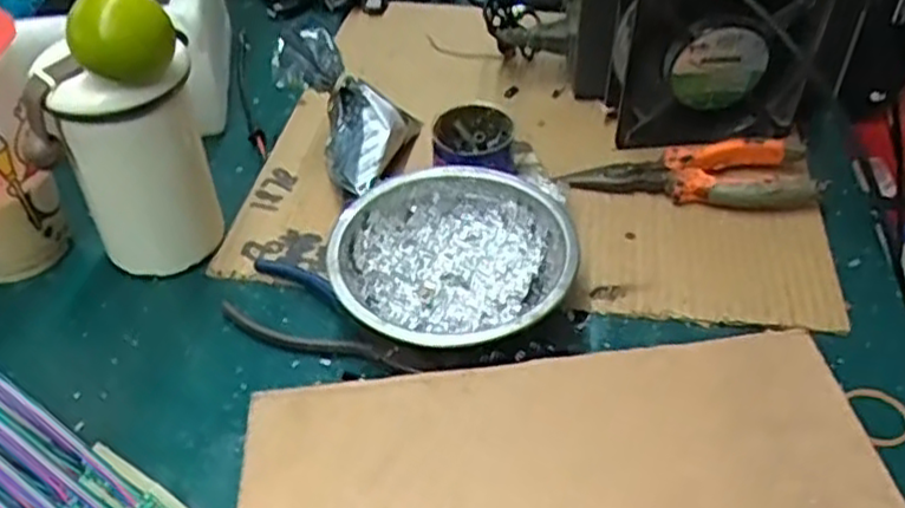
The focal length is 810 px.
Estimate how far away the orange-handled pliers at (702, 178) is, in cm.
50.5
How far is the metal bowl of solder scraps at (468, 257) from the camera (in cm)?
43.3
